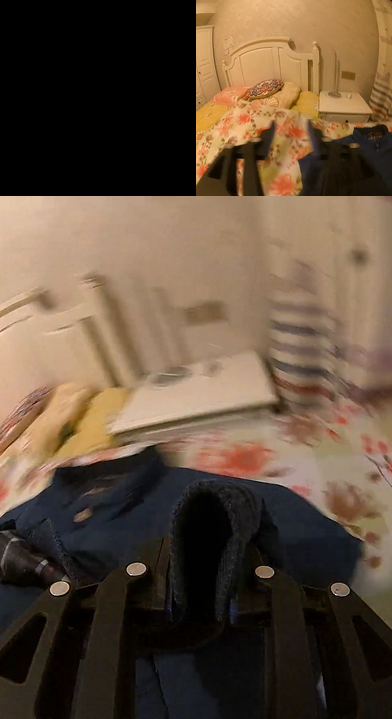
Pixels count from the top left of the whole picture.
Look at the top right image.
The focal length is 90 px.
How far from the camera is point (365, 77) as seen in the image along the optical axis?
0.839 meters

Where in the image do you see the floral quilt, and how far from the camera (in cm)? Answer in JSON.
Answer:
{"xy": [243, 120], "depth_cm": 33.1}

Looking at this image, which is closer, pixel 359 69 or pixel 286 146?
pixel 286 146

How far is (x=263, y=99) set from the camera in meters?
0.772

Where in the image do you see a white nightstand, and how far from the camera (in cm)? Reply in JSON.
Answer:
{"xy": [343, 105], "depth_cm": 74.3}

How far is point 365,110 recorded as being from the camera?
0.634 m

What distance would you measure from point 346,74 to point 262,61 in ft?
3.284

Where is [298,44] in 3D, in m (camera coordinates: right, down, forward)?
(0.046, -0.584, 0.896)

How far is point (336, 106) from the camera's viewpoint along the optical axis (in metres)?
0.740

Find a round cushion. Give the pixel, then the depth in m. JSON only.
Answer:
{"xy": [266, 88], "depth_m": 0.827}

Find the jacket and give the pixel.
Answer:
[382, 152]

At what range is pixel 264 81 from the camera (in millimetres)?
989

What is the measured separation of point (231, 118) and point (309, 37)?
0.985 m

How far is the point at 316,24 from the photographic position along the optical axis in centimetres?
73.5

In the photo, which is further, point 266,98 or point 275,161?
point 266,98

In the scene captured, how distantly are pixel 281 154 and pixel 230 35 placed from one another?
1726mm

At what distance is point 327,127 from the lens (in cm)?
35.5

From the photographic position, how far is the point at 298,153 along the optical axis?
0.263 m

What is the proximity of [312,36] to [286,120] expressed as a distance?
88.8 cm

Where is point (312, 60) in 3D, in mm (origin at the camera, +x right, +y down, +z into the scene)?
(196, -381, 887)

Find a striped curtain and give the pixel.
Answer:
[388, 93]

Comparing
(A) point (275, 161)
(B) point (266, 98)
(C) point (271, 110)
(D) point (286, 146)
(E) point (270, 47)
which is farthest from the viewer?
(E) point (270, 47)
